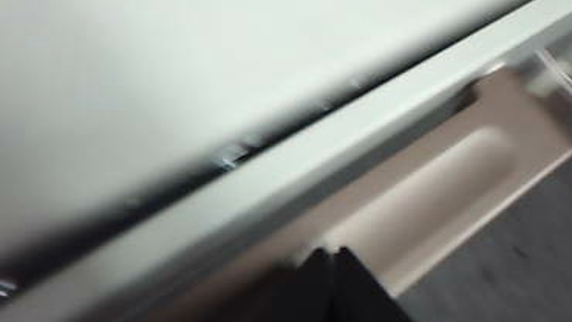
How far does the arm still need to advance before the fingertips are even with the tan handle? Reply in plain English.
Answer: 1.7 cm along the approach axis.
I need to line up with the tan handle. How far sideways? Reply in plain English.
Answer: 1.6 cm right or so.
